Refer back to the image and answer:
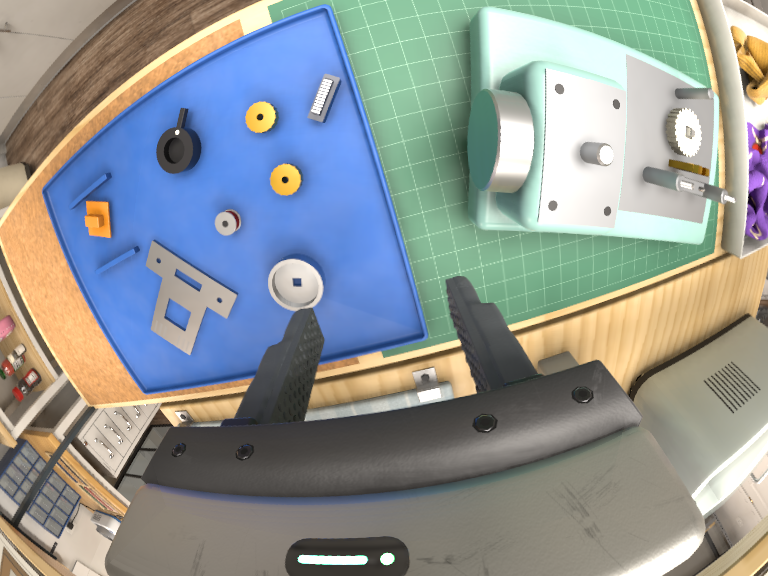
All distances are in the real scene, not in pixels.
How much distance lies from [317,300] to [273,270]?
4.5 centimetres

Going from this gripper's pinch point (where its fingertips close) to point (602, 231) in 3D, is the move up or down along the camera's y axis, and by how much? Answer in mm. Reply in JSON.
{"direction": "up", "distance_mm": 45}

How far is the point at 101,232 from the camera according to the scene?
0.794 feet

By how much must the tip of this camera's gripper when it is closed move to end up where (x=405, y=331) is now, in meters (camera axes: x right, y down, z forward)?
(0.021, 0.030, 0.147)

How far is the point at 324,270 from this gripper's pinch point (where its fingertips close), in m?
0.13

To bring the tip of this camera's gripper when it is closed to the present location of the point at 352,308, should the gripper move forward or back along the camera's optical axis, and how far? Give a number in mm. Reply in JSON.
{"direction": "forward", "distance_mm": 136}

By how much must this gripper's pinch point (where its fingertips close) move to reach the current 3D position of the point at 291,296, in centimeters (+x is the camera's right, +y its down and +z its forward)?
(-8.0, -0.4, 12.3)

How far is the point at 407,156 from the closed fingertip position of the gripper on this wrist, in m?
0.14

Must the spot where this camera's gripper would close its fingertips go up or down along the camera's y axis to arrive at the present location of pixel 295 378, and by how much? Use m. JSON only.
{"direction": "down", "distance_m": 0.022}

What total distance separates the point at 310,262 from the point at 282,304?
4.6cm

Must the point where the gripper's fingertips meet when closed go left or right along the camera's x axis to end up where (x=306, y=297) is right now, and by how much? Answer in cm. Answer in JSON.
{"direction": "left", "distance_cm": 6.7}

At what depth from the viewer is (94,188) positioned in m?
0.22

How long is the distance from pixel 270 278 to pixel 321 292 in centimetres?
4.5

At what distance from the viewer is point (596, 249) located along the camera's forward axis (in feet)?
0.88

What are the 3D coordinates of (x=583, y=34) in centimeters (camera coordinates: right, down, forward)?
(14.8, -18.8, 15.4)

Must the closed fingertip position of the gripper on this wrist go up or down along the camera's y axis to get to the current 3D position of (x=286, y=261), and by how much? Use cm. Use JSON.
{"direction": "up", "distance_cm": 3.2}

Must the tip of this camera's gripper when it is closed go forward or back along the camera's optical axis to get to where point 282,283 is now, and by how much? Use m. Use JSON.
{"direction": "forward", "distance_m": 0.118}

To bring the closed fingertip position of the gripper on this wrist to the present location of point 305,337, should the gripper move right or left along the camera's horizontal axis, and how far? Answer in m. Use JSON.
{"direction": "left", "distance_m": 0.032}

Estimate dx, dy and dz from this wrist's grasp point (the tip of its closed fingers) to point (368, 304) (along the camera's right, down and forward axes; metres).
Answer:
(-0.013, 0.004, 0.134)

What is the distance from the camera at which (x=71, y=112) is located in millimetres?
831
